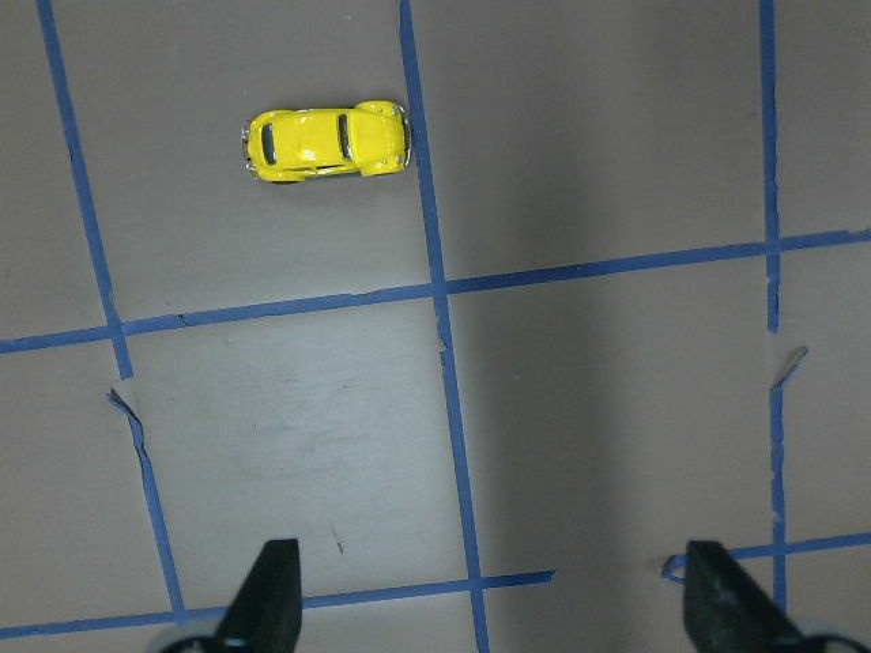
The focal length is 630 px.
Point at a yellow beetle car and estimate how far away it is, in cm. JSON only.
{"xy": [291, 146], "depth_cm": 41.5}
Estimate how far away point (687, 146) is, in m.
0.442
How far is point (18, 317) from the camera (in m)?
0.468
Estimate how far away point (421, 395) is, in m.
0.479
